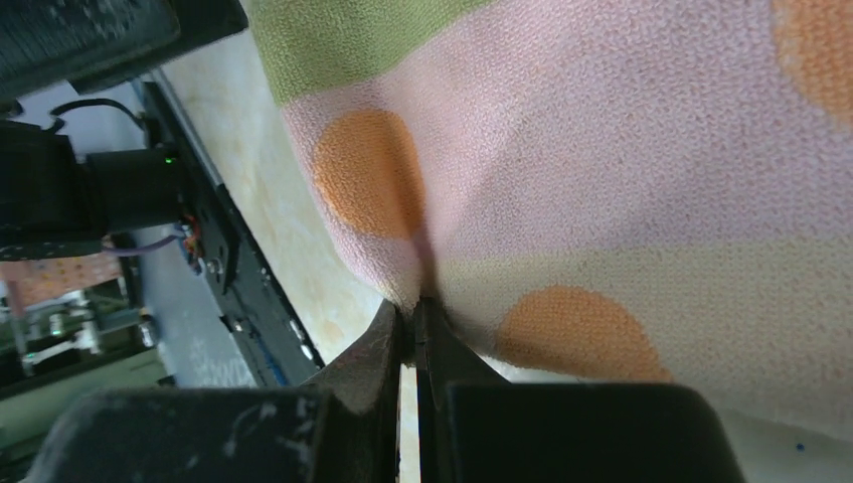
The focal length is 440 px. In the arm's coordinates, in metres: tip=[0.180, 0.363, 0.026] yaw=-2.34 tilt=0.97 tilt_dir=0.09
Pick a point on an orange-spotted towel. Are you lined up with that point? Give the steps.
Orange-spotted towel: at (575, 156)
Where the gripper would land if it went straight down: (418, 303)
Gap right in the picture: about 0.053 m
Gap up in the picture: about 0.054 m
Picture right, in the arm's axes = (cos(yaw), sin(yaw)) = (cos(-2.34), sin(-2.34)) = (-0.696, -0.718)
Picture up, in the arm's axes = (-sin(yaw), cos(yaw)) = (0.718, -0.696)
Move = gap right * picture right + gap up * picture up = 0.053 * (-0.696, -0.718) + 0.054 * (0.718, -0.696) = (0.002, -0.076) m
Goal = tip + move = (0.180, 0.363) + (0.002, -0.076) = (0.182, 0.287) m
Length of the move = sqrt(0.002^2 + (-0.076)^2) = 0.076 m
Lined up (within 0.02 m)? 0.076 >= 0.02, so no
